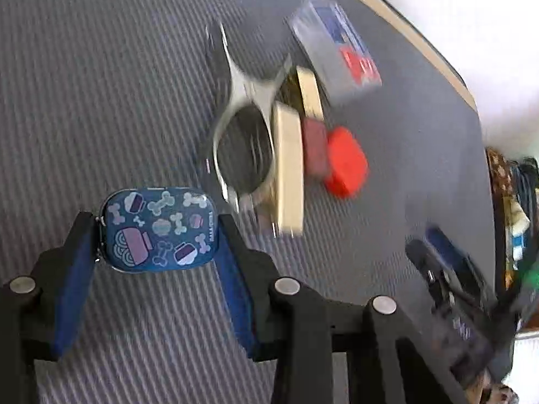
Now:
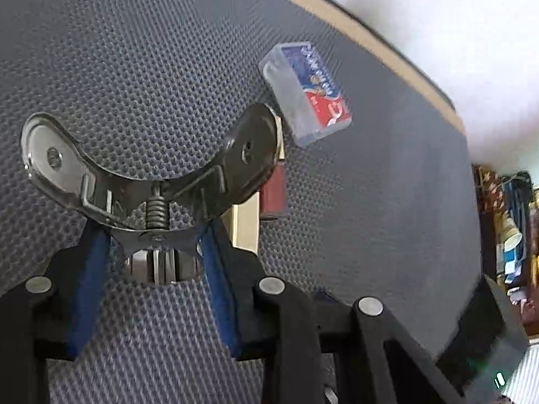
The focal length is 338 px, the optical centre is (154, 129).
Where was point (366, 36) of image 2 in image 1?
[385, 11]
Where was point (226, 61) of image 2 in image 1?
[258, 21]
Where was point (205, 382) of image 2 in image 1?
hidden
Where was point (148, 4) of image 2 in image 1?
out of view
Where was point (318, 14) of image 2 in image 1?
out of view
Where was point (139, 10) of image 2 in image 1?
out of view
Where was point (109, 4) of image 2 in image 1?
out of view
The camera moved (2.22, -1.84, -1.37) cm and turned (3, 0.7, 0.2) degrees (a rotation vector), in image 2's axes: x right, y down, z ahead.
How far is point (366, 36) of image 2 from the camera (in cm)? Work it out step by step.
In image 1: (385, 11)
Lens distortion: too large to triangulate
Depth by eye ≈ 43.6 cm
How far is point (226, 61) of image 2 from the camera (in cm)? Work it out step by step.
In image 1: (258, 21)
Lens distortion: too large to triangulate
Depth by eye ≈ 29.2 cm
